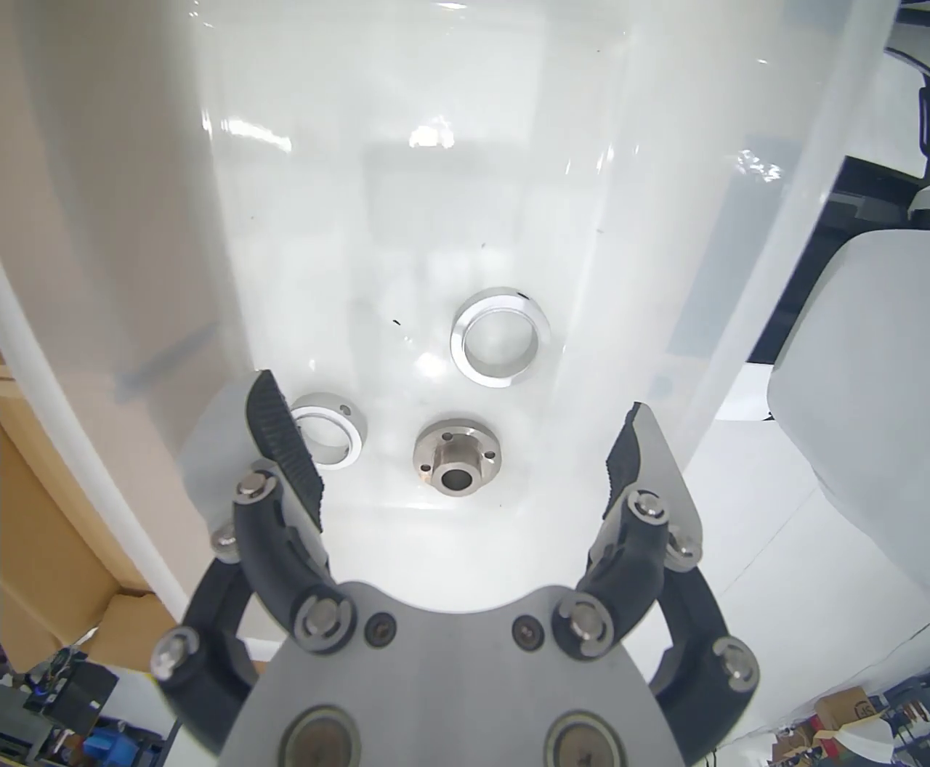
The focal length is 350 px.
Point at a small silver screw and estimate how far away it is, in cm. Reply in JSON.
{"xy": [585, 624], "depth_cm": 5.6}
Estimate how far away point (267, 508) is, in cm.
7.2
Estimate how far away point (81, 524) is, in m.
0.283
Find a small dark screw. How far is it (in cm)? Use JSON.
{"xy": [527, 632], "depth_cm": 5.8}
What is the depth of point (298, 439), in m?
0.099
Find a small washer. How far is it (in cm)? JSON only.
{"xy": [324, 406], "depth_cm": 19.8}
